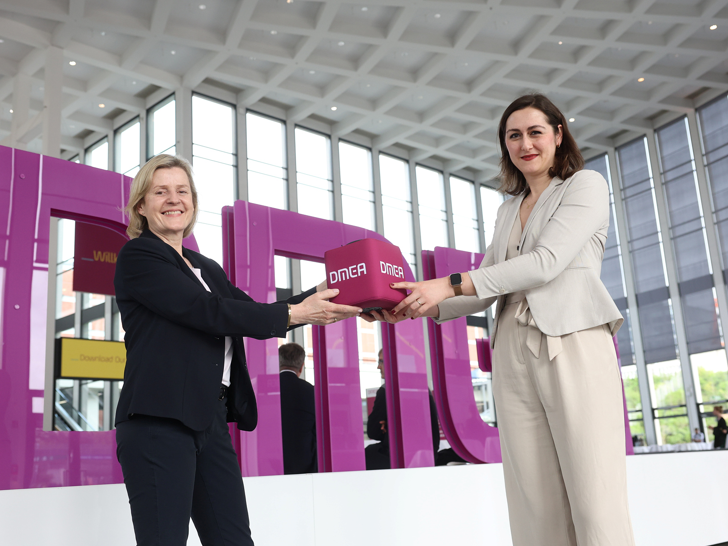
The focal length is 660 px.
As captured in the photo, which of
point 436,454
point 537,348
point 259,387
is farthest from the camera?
point 436,454

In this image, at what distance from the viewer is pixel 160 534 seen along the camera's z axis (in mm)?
1709

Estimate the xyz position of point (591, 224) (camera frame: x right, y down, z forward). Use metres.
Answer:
(0.71, -0.15, 2.06)

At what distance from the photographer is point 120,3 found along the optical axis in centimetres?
1364

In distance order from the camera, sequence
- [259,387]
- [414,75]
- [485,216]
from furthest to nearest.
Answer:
[485,216] > [414,75] > [259,387]

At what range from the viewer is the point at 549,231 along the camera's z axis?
2.02 m

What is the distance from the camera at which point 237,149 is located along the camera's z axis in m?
17.4

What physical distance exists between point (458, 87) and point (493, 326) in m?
17.2

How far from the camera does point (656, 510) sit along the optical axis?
4.66 m

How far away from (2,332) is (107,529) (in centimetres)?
97

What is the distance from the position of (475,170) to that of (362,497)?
20994mm

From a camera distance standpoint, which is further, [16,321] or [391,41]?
[391,41]

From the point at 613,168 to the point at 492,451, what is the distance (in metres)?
20.9

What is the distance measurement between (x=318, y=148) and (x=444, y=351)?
15825 millimetres

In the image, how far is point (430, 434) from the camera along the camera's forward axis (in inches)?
169

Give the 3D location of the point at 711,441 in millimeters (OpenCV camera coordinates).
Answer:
(10478, 5069, 20118)

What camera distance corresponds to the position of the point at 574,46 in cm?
1739

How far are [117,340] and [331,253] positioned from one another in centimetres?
1519

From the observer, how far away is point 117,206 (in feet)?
10.9

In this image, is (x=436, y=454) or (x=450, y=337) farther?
(x=436, y=454)

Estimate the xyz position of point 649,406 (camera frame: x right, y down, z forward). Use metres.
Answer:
(9.23, 4.32, 21.51)

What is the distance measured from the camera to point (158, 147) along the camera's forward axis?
16.8 m

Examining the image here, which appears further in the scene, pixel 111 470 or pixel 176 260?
pixel 111 470
